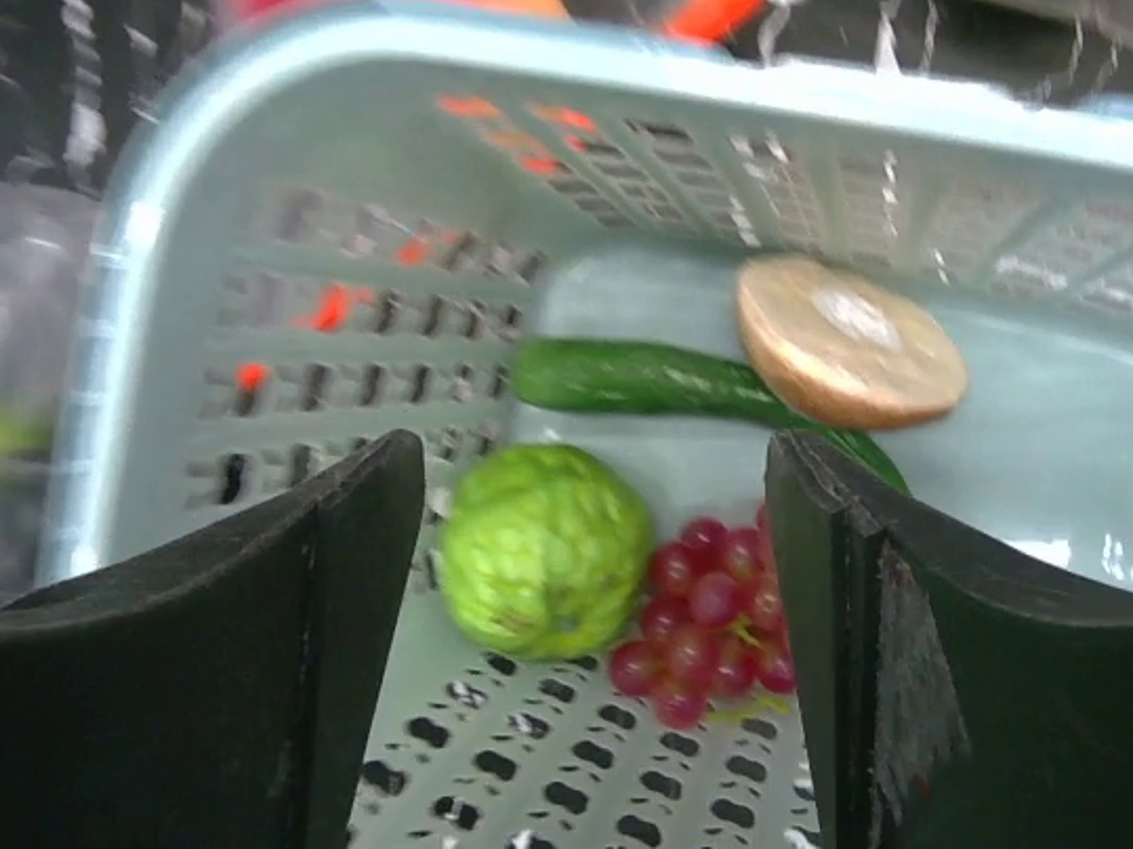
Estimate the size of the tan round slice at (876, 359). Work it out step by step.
True size ≈ 7.0 cm
Edges: (736, 313), (966, 390)
Size in the image = sqrt((966 - 736)^2 + (390 - 313)^2) = 243 px
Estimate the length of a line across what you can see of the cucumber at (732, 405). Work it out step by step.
True size ≈ 12.6 cm
Edges: (513, 355), (869, 437)
Size in the image = sqrt((869 - 513)^2 + (437 - 355)^2) = 365 px
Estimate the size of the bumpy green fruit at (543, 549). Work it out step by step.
True size ≈ 6.9 cm
Edges: (516, 655), (571, 446)
Size in the image = sqrt((571 - 516)^2 + (655 - 446)^2) = 216 px
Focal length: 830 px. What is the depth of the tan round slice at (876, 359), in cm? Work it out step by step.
Distance = focal length * true size / size in the image = 830 * 7.0 / 243 = 23.9 cm
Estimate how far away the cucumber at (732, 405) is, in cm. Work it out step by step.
Distance = focal length * true size / size in the image = 830 * 12.6 / 365 = 28.7 cm
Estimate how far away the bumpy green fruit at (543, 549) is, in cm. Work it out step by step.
Distance = focal length * true size / size in the image = 830 * 6.9 / 216 = 26.5 cm
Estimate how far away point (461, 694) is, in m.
0.263
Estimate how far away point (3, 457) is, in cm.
41.1
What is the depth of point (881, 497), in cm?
10.6
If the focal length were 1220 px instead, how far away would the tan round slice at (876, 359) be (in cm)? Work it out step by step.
Distance = focal length * true size / size in the image = 1220 * 7.0 / 243 = 35.1 cm
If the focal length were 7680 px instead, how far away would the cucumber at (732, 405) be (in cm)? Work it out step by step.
Distance = focal length * true size / size in the image = 7680 * 12.6 / 365 = 265.1 cm
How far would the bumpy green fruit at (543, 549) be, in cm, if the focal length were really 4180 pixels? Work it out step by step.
Distance = focal length * true size / size in the image = 4180 * 6.9 / 216 = 133.5 cm
